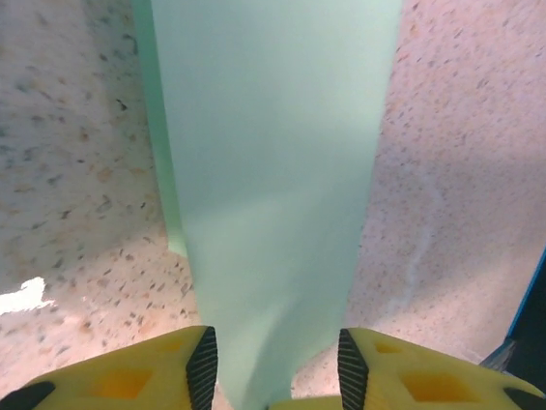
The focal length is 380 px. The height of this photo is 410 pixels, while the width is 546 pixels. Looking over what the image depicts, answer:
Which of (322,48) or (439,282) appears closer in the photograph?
(322,48)

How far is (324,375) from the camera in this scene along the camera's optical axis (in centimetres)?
22.5

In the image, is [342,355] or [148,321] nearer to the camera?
[342,355]

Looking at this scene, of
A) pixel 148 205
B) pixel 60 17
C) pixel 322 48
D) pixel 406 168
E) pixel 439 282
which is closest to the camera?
pixel 60 17

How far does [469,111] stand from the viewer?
0.748ft

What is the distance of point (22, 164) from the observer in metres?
0.088

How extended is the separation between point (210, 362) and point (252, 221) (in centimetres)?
6.2

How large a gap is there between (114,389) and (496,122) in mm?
282

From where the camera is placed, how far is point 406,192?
212 millimetres

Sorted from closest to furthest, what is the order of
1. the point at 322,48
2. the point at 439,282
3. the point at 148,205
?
the point at 148,205 < the point at 322,48 < the point at 439,282

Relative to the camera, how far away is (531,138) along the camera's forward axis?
1.059 ft

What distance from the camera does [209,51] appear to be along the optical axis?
0.107 metres

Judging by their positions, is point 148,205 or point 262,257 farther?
point 262,257

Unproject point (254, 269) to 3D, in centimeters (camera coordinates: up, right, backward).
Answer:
(-2.6, -0.7, -15.2)

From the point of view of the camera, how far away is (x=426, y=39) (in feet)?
0.571

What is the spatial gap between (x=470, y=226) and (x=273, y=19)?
0.831ft

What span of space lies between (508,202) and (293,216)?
282 millimetres

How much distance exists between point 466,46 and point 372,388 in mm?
198

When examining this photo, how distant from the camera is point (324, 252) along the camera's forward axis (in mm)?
180

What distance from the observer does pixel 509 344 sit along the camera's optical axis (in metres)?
0.634

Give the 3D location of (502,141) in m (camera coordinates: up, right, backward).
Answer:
(0.048, 0.174, -0.282)

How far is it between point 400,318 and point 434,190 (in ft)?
0.326

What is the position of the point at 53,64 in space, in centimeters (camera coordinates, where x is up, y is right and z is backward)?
(3.2, -5.0, -8.5)
